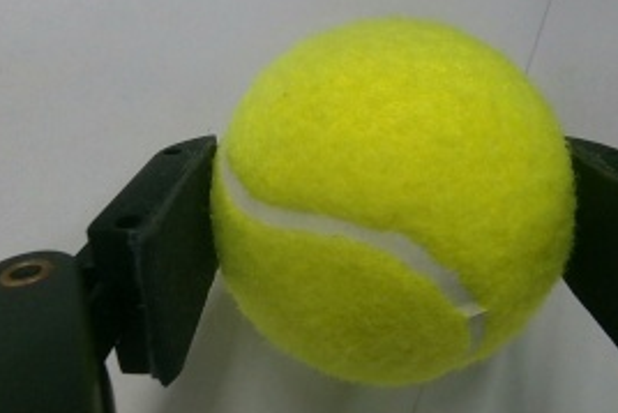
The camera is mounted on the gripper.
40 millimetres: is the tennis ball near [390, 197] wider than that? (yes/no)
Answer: Yes
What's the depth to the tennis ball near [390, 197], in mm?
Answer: 69 millimetres
